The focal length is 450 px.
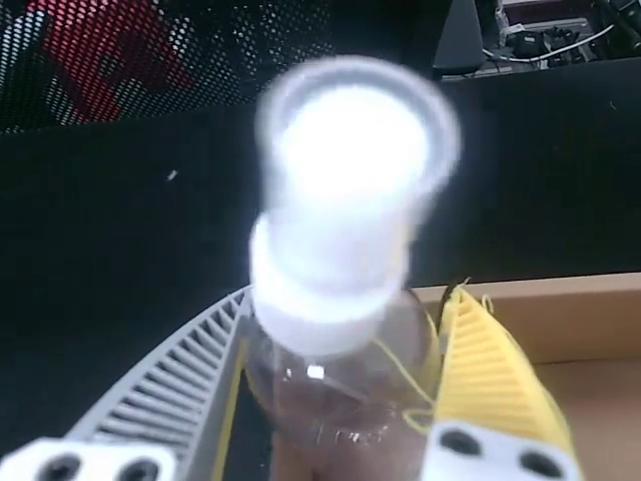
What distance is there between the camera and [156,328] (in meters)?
0.216

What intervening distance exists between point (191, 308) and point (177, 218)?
62 mm

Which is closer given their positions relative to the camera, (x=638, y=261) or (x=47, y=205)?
(x=638, y=261)

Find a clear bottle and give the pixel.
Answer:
[330,401]

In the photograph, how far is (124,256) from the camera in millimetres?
249

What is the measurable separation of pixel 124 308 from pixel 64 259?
0.196 feet

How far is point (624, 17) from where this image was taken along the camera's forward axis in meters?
1.141

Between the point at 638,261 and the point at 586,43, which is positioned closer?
the point at 638,261

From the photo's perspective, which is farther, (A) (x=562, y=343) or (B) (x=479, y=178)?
(B) (x=479, y=178)

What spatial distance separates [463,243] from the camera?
0.709 ft

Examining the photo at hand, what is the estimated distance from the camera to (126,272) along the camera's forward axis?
241 mm

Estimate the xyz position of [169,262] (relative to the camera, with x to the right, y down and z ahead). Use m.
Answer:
(-0.073, 0.014, 0.240)

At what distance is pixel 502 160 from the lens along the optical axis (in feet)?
0.802

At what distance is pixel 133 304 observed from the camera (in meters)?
0.227

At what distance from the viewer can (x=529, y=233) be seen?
0.212 meters

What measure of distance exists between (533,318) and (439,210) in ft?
0.278

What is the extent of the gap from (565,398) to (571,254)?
67 millimetres

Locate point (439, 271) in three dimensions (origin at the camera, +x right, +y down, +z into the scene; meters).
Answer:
(0.060, 0.017, 0.210)
